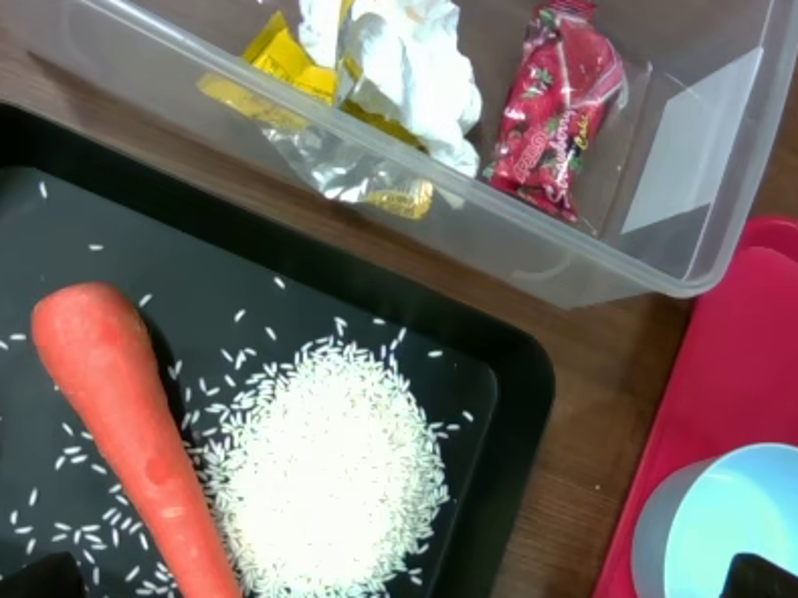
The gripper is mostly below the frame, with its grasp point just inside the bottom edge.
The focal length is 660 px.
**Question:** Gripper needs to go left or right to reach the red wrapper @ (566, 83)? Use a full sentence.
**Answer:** Relative to the gripper, the red wrapper @ (566, 83) is on the right.

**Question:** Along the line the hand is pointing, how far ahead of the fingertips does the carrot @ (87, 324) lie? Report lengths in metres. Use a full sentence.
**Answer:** For the fingertips to be even with the carrot @ (87, 324), the arm must advance 0.154 m.

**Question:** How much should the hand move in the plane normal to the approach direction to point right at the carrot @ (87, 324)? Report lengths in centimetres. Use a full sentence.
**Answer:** Move the gripper 12.0 cm to the left and 2.5 cm down.

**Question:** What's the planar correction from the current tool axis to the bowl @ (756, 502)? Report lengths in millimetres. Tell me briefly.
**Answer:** You'd move 185 mm to the right and 149 mm down.

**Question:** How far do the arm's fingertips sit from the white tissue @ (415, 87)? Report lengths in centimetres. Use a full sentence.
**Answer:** The separation between the fingertips and the white tissue @ (415, 87) measures 24.3 cm.

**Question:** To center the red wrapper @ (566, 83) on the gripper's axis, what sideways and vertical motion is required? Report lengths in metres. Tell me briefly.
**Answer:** Shift 0.077 m to the right and 0.051 m up.

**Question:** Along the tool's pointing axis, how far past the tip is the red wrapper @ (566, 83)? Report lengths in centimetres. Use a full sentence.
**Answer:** The along-axis distance from the fingertips to the red wrapper @ (566, 83) works out to 27.5 cm.

